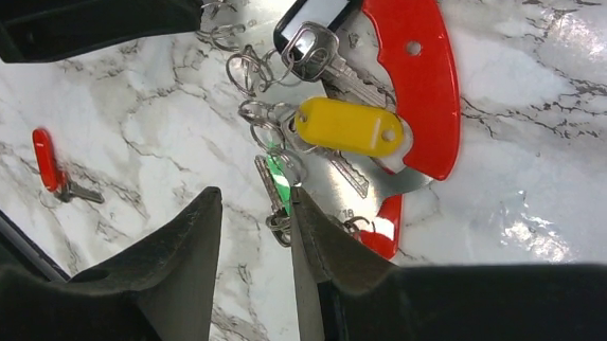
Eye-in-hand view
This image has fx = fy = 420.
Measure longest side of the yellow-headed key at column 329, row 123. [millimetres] 49 millimetres
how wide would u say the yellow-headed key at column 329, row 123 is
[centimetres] 2.1 centimetres
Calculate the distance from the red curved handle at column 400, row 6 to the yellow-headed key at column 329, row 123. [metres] 0.058 metres
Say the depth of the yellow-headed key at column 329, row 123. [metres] 0.191 metres
